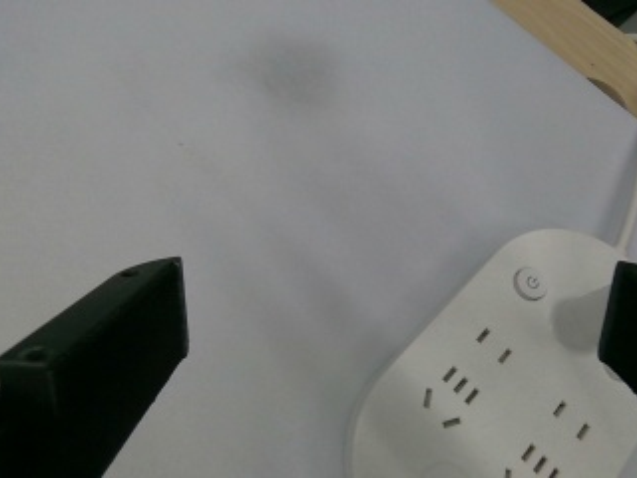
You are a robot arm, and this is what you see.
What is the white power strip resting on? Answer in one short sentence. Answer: The power strip is resting on a plain, pale surface.
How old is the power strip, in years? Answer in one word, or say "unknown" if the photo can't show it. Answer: Unknown
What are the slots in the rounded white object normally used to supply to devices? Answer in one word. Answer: Electricity
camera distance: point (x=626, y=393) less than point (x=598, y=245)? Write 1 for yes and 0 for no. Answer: 1
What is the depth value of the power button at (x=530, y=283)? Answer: About 8.0 inches
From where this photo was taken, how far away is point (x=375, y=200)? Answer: About 9.8 inches
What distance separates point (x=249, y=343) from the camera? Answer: About 8.5 inches
